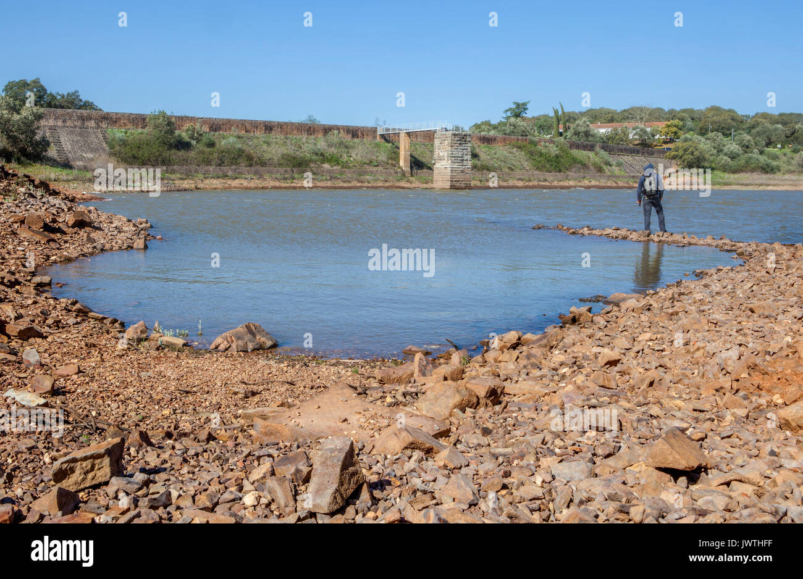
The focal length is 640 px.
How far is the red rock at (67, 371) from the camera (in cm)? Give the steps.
Endpoints: (52, 373), (79, 368)
Physical size ~ 27.1 cm
Size in the image = sqrt((79 - 52)**2 + (373 - 368)**2) = 27 px
Depth = focal length * physical size / size in the image = 640 * 27.1 / 27 = 642.4 cm
